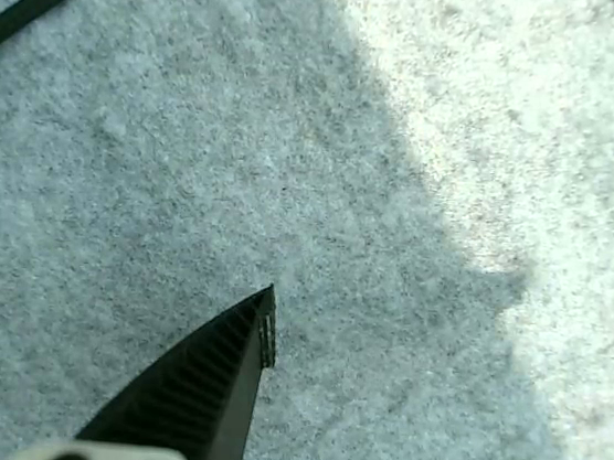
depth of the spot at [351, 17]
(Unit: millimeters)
126 mm.
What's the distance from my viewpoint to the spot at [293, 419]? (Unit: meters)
0.193 m.
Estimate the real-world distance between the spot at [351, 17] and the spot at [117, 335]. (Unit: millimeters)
132 mm.
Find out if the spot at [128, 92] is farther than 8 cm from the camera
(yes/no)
Yes.
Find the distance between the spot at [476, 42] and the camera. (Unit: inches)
5.0 in.
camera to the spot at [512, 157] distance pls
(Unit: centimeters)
14.1 cm.
